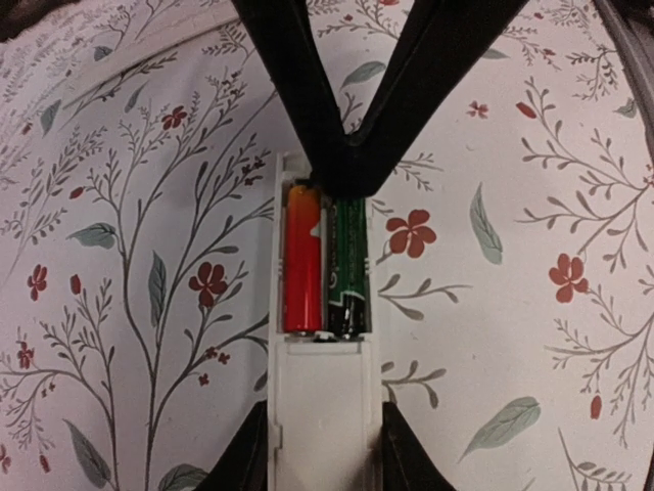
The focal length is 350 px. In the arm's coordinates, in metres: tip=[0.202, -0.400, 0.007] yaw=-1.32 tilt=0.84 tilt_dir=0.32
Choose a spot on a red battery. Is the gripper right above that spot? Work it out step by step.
Red battery: pixel (302, 288)
Going straight down, the gripper lands at: (325, 417)
Offset right in the picture ≈ -0.004 m
Offset up in the picture ≈ 0.035 m
Picture right, in the arm's axes = (cos(yaw), sin(yaw)) = (cos(-1.32), sin(-1.32)) = (0.248, -0.969)
Picture up, in the arm's axes = (-sin(yaw), cos(yaw)) = (0.969, 0.248)
Move = offset right × picture right + offset up × picture up = -0.004 × (0.248, -0.969) + 0.035 × (0.969, 0.248) = (0.033, 0.013) m
Target = tip + move = (0.202, -0.400) + (0.033, 0.013) = (0.235, -0.387) m
Distance to move = √(0.033² + 0.013²) = 0.035 m
Lined up (within 0.02 m)? 0.035 ≥ 0.02, so no
